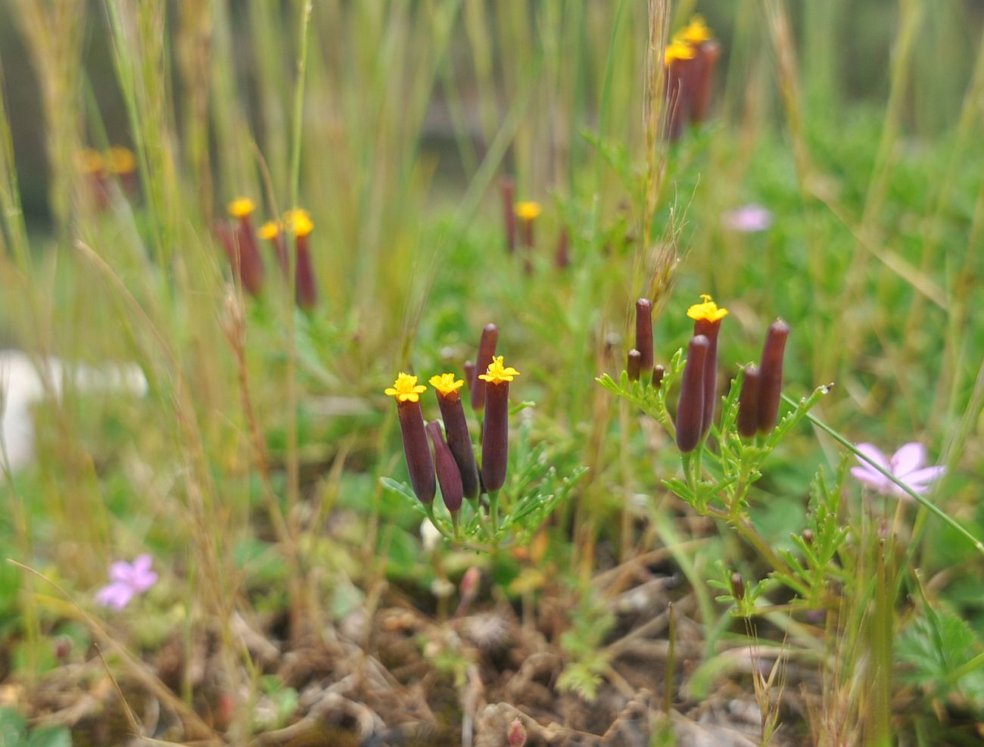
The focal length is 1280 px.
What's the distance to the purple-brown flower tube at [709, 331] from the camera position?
It's roughly 167 millimetres from the lens.
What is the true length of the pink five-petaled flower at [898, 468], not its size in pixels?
Probably 14 millimetres.
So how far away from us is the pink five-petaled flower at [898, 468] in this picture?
Depth: 190 millimetres.
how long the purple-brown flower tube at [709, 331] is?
That's around 18 millimetres.
